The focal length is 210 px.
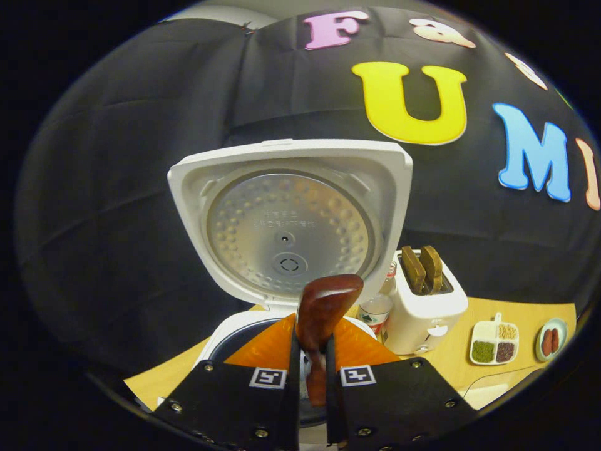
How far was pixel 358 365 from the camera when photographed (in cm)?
6.9

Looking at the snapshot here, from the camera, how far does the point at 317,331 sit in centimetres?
9.0

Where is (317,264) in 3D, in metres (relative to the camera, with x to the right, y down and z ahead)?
(0.016, 0.043, 0.192)

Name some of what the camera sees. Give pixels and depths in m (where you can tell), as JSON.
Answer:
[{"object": "white rice cooker", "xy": [233, 334], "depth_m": 0.205}, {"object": "dark wooden spoon", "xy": [327, 303], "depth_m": 0.081}, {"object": "white toaster", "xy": [427, 303], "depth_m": 0.224}, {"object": "wooden table", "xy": [459, 360]}, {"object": "small plate", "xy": [551, 341]}, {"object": "small jar", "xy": [374, 309], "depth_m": 0.269}]

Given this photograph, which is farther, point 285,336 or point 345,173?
point 345,173

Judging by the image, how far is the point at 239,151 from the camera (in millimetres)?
144

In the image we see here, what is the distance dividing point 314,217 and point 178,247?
2.368 feet

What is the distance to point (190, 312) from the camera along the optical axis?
758mm

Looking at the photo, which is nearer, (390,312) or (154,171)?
(390,312)

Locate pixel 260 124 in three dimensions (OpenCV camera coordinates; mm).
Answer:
(-139, -385, 589)

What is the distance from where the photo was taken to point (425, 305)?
0.726ft

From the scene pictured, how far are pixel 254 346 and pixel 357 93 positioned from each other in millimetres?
632

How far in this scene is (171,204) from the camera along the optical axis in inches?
25.70

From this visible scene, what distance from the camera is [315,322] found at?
0.087m

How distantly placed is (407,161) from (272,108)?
61.1 cm

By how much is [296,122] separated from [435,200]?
47.7 cm

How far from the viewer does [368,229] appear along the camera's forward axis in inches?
6.45

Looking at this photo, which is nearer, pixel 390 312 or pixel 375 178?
pixel 375 178
